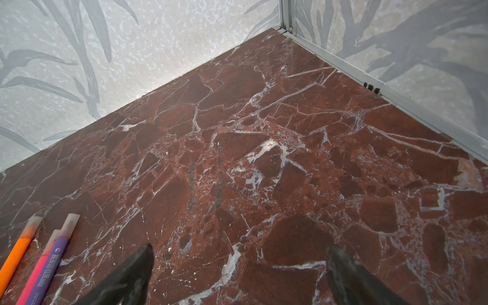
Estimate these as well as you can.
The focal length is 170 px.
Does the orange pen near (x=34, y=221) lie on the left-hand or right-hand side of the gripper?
It's left for the orange pen near (x=34, y=221).

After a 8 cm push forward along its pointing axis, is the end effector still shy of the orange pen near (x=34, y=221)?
Yes.

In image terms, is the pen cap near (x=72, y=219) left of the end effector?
Yes.

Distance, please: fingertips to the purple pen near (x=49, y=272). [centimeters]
Roughly 32.9 cm.

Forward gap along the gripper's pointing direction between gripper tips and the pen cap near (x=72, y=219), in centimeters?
15.1 cm forward.

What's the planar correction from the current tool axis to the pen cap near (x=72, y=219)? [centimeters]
Aligning the claw with the pen cap near (x=72, y=219) in the tool frame takes 27.5 cm left and 13.4 cm down.

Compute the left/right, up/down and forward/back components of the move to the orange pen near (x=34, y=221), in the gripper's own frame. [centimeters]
Shift 36.7 cm left, 15.6 cm down and 16.9 cm forward.

